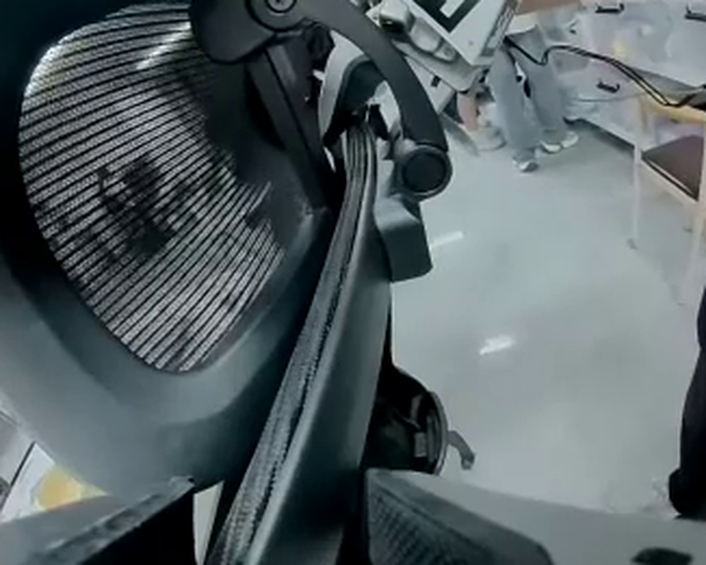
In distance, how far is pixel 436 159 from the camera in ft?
0.931

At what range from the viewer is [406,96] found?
0.262 meters

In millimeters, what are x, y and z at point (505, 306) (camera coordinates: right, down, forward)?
(654, 94, 1385)

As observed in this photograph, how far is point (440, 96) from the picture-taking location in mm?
256

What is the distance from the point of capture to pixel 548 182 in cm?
183.9

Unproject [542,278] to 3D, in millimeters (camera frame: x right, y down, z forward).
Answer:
(833, -27, 1397)

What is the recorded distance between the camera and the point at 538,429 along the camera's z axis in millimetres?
970

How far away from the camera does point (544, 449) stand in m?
0.915

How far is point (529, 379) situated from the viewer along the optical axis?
1110 mm

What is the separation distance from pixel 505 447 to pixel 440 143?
1.035m

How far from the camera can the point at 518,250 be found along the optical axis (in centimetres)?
157.6

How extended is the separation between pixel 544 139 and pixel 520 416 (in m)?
1.787

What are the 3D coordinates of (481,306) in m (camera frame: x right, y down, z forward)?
(0.568, 0.099, 1.438)

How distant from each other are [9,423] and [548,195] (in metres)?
5.166

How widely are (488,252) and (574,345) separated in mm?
665

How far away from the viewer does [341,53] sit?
259mm
